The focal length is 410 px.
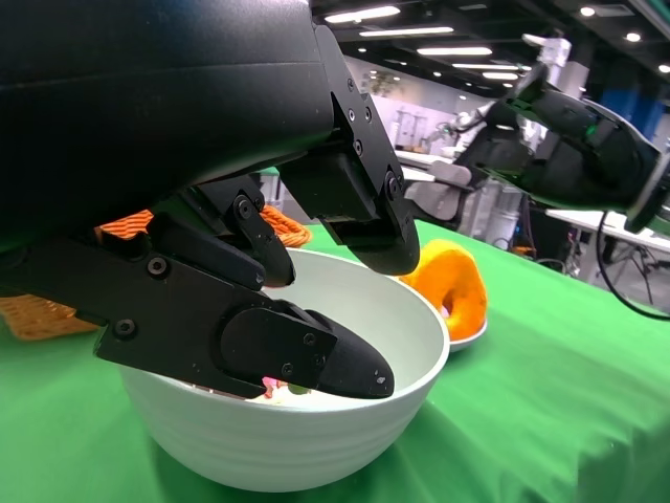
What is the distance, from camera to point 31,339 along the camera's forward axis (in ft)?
1.117

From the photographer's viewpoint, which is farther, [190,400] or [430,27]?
[430,27]

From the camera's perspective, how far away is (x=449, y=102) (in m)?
5.986

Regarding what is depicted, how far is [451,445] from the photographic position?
0.304m

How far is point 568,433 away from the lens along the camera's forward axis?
344 millimetres

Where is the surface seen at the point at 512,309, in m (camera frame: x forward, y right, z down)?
(0.587, 0.244, 0.082)

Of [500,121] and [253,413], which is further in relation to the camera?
[500,121]

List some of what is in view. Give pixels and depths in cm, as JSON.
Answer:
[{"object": "bowl", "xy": [314, 440], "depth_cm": 17.6}, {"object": "plate", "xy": [462, 344], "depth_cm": 41.9}]

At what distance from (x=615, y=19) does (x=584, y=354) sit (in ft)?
19.794

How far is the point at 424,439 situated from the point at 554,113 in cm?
27.7

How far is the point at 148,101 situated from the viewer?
0.066 meters

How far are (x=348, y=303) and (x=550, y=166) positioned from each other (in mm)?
216

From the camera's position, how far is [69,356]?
331mm

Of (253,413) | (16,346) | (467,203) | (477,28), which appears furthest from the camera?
(477,28)

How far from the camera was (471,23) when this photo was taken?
17.753 feet

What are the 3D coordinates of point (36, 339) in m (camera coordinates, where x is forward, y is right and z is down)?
(0.342, -0.259, 0.073)

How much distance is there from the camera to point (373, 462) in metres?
0.277

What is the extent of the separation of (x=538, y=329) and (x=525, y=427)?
23.0 centimetres
